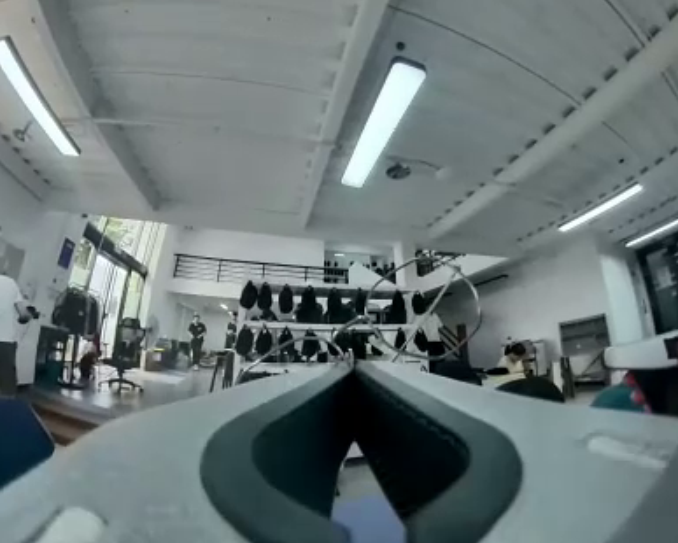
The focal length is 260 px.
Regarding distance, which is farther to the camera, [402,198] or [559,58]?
[402,198]

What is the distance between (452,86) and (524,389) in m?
1.883

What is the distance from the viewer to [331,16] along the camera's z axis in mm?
1073

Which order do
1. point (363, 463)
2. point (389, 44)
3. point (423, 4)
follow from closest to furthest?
point (423, 4) < point (389, 44) < point (363, 463)

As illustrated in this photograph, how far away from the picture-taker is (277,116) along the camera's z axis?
1.824 m

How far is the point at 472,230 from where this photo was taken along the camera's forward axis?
3.834 meters

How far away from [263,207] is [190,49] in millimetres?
2098

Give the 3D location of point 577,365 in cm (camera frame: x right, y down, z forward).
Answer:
(417.7, 183.4, 366.3)

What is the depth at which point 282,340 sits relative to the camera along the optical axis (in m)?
2.500

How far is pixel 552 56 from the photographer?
1110 millimetres

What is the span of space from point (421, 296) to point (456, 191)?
1.319 meters

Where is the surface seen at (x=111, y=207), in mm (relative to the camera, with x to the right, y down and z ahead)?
(-2901, -710, 2728)

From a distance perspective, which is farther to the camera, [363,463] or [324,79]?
[363,463]

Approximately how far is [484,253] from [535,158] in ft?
7.871

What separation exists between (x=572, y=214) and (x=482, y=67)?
133.03 inches

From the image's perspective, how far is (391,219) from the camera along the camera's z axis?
140.13 inches

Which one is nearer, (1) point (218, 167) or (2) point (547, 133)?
(2) point (547, 133)

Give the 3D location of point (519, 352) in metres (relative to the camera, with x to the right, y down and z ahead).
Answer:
(2.387, 1.165, 3.100)

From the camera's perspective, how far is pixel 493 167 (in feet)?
7.717

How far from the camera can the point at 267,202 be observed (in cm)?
310.8

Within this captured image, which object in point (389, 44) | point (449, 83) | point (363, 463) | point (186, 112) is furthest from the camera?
point (363, 463)

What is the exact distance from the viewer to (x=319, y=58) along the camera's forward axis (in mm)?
1347

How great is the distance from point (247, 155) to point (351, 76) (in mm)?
1341
